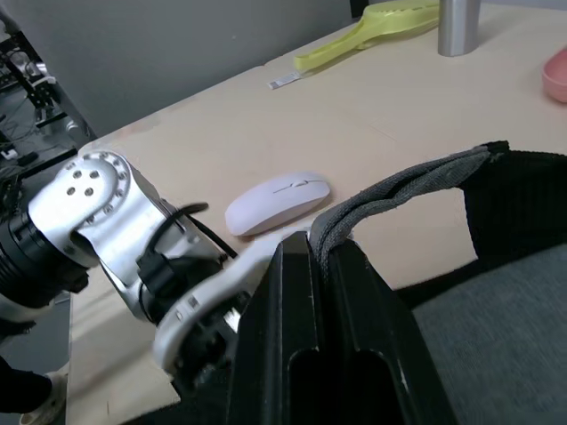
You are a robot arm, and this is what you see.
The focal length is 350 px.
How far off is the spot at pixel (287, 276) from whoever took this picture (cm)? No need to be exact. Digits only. 7
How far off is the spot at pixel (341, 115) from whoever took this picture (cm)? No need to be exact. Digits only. 45
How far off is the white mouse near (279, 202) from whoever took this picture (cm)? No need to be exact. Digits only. 34
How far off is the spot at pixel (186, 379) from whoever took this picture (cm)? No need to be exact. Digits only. 16
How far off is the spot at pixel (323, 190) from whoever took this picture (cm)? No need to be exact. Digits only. 34
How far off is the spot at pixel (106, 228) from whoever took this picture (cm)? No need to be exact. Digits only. 20
